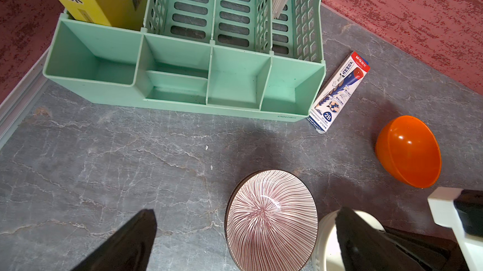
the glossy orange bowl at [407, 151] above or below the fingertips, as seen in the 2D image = above
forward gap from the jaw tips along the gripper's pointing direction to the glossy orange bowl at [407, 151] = 8.7 in
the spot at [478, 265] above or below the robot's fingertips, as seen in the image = below
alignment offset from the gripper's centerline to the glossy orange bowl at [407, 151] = right: 12.1 in, then down: 5.4 in
